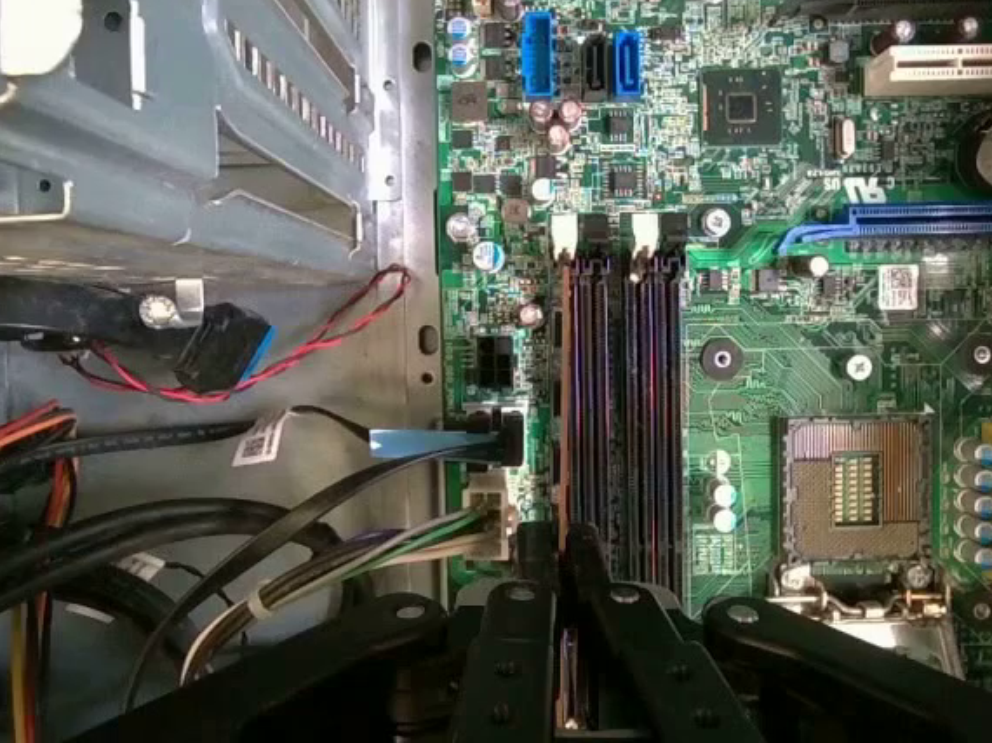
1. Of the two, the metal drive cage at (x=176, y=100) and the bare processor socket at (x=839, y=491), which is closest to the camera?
The metal drive cage
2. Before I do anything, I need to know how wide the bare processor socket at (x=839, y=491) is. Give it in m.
0.041 m
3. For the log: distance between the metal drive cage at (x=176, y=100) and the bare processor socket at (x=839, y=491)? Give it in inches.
7.6 in
